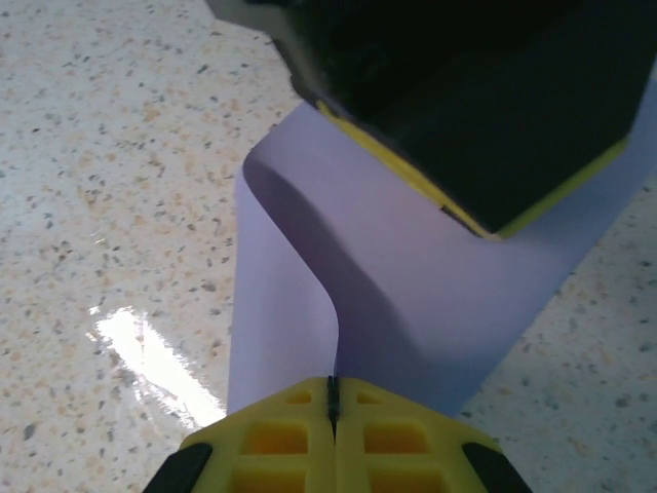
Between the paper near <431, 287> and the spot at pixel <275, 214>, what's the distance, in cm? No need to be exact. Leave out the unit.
5

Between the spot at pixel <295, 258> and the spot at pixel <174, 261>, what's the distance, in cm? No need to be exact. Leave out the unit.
4

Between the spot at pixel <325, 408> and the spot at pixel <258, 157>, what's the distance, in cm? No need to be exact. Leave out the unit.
9

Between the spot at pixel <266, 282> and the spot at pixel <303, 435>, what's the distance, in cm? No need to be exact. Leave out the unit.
6

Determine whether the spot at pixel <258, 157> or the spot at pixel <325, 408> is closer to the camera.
spot at pixel <325, 408>

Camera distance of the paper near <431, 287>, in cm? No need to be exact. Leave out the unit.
12

